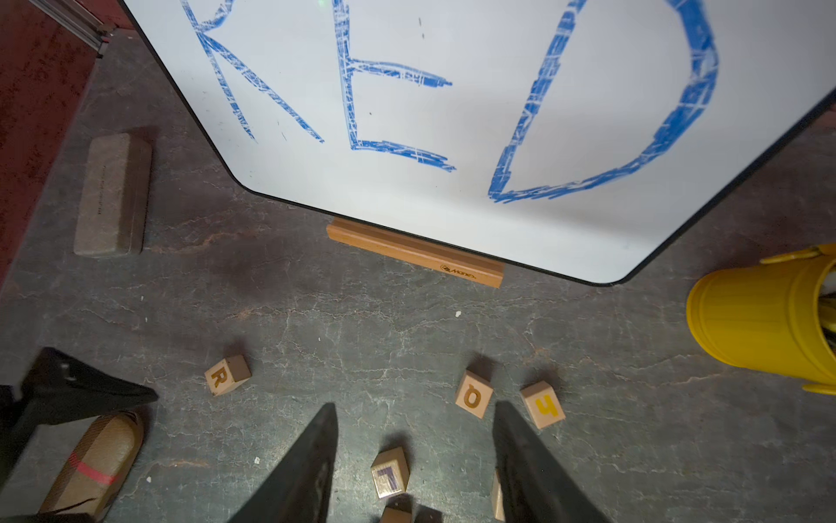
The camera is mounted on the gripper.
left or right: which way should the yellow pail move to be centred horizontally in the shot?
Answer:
Left.
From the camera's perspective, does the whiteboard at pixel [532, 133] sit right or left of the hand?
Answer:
Right.
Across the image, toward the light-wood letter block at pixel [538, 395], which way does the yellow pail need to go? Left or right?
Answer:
Left.
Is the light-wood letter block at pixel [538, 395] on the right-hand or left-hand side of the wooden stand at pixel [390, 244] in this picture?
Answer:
Right.
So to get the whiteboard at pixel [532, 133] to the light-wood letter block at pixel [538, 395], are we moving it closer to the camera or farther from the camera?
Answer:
Farther.
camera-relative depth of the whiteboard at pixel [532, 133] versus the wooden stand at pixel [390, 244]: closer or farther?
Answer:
Closer.
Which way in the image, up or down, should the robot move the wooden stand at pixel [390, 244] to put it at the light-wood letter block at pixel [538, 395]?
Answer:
Down.
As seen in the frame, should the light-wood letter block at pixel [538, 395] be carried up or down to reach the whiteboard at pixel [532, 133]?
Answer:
Up.
